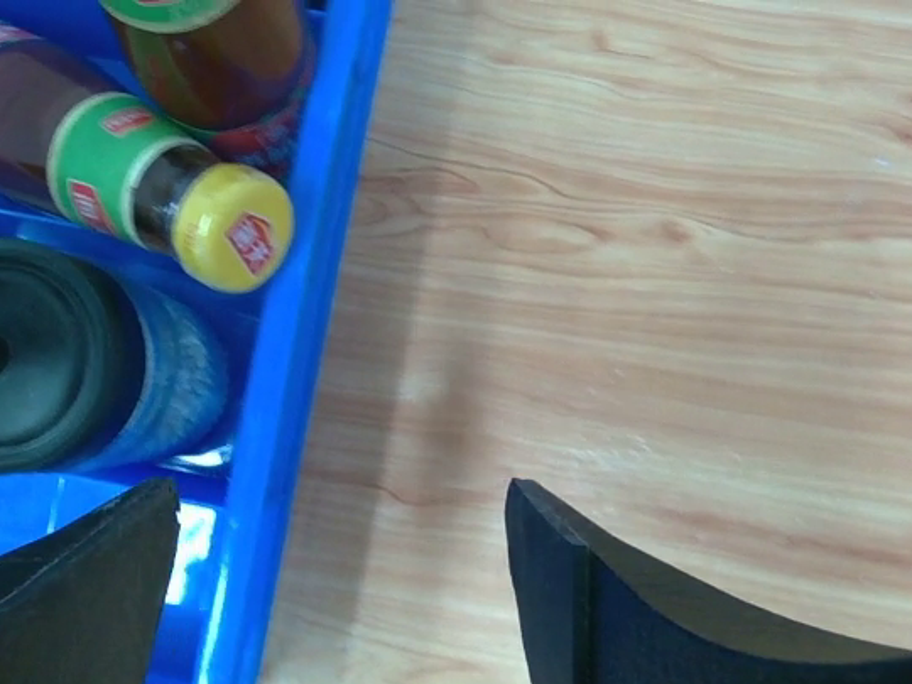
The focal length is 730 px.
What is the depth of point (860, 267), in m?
0.281
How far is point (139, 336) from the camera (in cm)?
20.1
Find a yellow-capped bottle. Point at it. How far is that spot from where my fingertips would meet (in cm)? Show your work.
Where the fingertips would meet: at (339, 497), depth ~ 14.9 cm
Yellow-capped bottle: at (9, 105), depth ~ 21.4 cm
Forward = object depth - fingertip depth = 21.4 - 14.9 = 6.5 cm
Right of the fingertips ~ -10.1 cm
Down from the fingertips ~ -10.7 cm
Straight-line distance = sqrt(forward**2 + right**2 + down**2) = sqrt(6.5**2 + (-10.1)**2 + (-10.7)**2) = 16.1 cm
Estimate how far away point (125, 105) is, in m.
0.205
